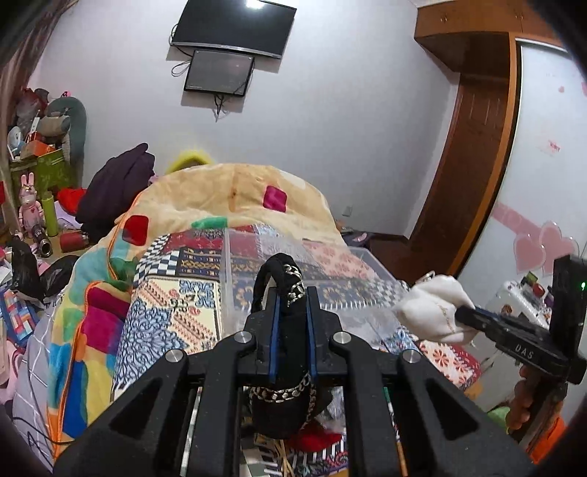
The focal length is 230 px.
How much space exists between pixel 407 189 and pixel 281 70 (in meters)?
1.602

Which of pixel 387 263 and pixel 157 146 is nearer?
pixel 157 146

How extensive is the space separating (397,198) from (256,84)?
64.59 inches

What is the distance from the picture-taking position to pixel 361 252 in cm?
40.6

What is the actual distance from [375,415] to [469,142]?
2351mm

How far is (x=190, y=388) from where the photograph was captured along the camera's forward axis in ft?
0.193

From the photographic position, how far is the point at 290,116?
140.6cm

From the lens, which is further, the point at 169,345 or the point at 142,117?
the point at 142,117

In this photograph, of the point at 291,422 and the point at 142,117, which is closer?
the point at 291,422

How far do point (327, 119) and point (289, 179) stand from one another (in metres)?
0.942

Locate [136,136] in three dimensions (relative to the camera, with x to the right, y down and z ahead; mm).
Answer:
(-1069, -681, 1139)

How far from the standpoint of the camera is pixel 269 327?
84 mm

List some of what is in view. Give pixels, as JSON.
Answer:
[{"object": "wardrobe", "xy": [543, 165]}]

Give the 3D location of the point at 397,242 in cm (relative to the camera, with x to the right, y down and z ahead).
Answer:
(112.2, 5.8, 227.2)

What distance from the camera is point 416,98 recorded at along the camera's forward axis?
1538 millimetres

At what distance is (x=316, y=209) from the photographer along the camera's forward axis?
854 mm

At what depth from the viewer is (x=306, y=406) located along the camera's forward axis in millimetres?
84

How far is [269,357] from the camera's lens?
70 mm
